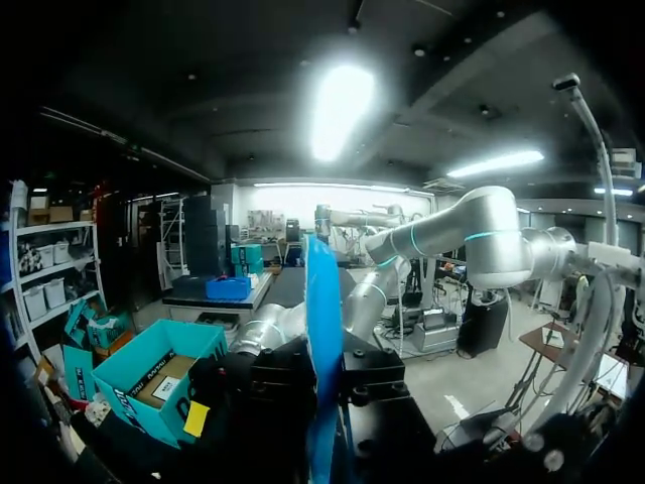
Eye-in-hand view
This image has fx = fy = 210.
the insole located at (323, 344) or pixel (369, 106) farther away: Pixel (369, 106)
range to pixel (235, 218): 525 cm
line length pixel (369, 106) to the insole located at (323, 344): 302 cm
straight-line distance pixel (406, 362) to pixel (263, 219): 490 cm
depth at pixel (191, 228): 149 cm
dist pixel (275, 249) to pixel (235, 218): 141 cm
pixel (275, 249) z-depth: 549 cm
